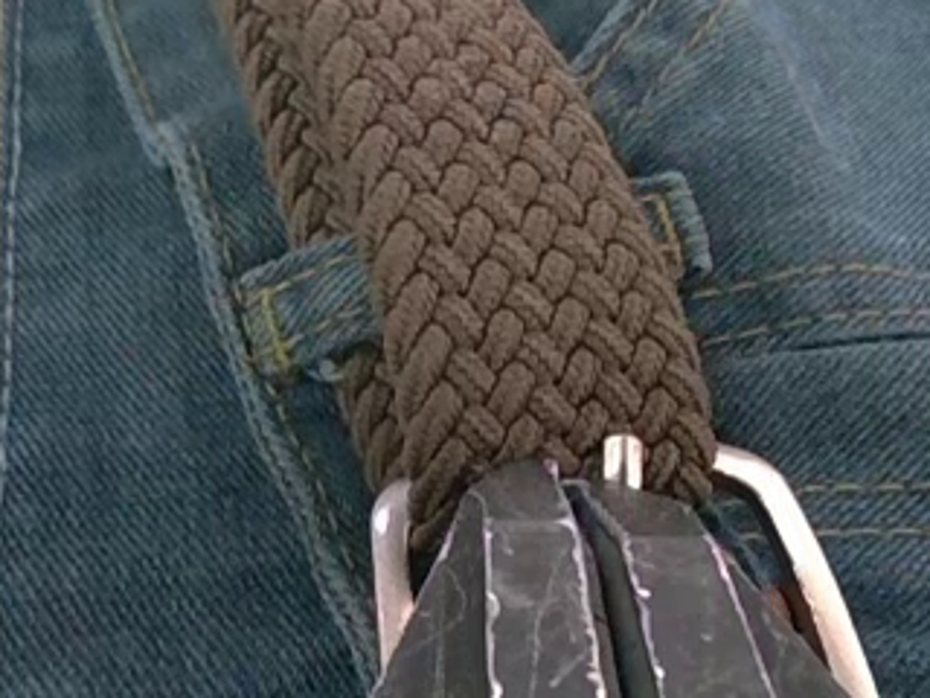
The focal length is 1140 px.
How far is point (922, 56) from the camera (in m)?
0.163
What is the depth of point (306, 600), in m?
0.113
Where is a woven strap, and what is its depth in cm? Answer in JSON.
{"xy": [428, 132], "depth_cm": 11.8}
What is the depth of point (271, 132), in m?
0.133
